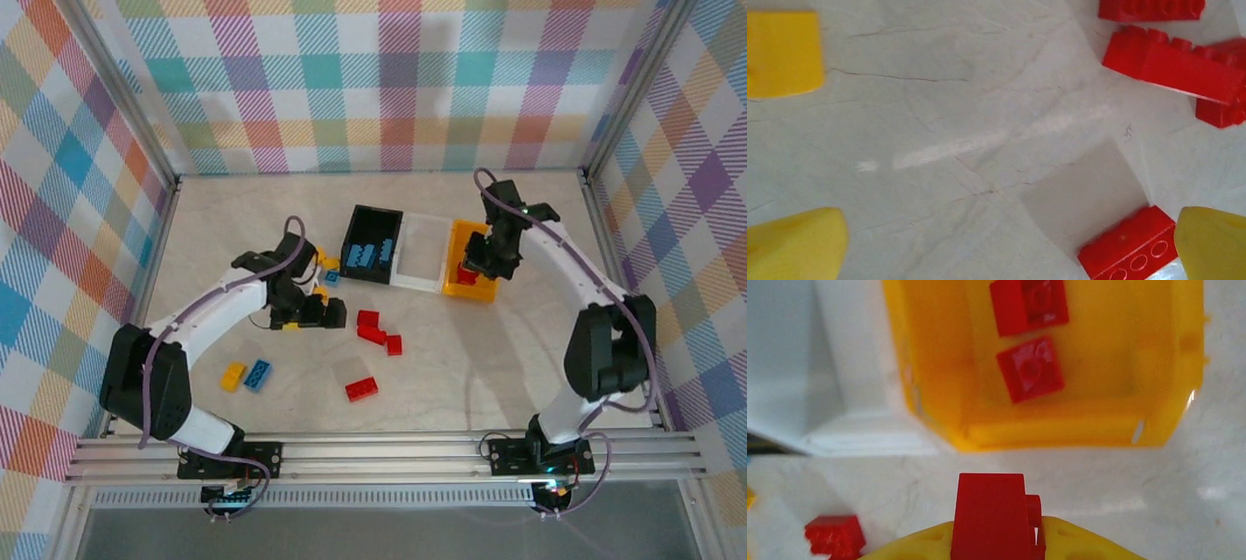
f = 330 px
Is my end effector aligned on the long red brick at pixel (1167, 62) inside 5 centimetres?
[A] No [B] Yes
A
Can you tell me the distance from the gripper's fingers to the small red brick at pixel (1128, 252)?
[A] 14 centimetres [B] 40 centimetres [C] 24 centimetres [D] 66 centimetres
A
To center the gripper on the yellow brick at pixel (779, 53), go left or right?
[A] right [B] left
B
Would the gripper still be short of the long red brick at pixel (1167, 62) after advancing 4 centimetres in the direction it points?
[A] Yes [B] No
A
